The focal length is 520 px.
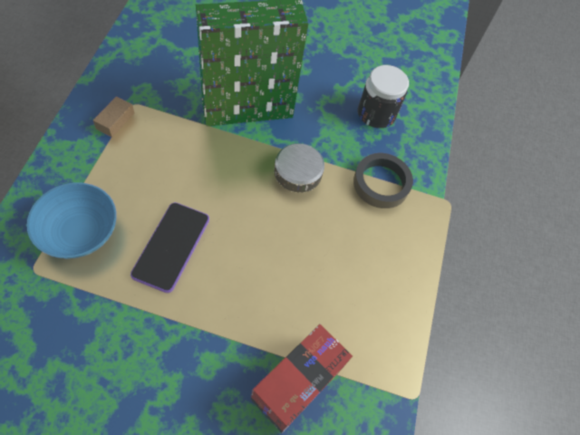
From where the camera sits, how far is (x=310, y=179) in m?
0.87

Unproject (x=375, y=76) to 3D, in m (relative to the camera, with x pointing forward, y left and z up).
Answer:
(0.918, -0.152, 0.249)

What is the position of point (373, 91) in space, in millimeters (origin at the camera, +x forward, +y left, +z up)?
(916, -148, 222)

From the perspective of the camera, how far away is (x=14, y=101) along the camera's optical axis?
204.2cm

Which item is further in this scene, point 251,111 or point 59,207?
point 251,111

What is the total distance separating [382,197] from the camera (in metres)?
0.88

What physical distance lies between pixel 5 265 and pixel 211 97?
417mm

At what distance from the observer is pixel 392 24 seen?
1131mm

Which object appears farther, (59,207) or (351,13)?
(351,13)

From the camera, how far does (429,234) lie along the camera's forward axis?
884mm

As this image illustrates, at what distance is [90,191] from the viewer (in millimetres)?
825

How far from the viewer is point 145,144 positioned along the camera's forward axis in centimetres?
91.3

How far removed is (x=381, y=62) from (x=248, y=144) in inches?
13.83

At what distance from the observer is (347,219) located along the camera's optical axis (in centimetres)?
88.2

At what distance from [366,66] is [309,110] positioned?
173mm

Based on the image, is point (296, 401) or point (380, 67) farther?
point (380, 67)

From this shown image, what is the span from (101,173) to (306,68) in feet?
1.47
